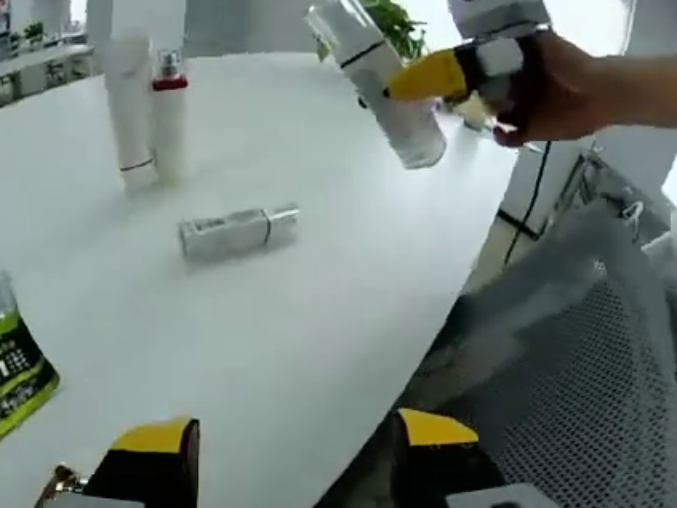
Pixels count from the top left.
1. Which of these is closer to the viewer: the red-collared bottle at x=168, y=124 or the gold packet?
gold packet
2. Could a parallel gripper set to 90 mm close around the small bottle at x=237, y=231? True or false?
true
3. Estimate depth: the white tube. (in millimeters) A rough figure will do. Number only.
298
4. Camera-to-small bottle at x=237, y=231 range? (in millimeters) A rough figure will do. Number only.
301
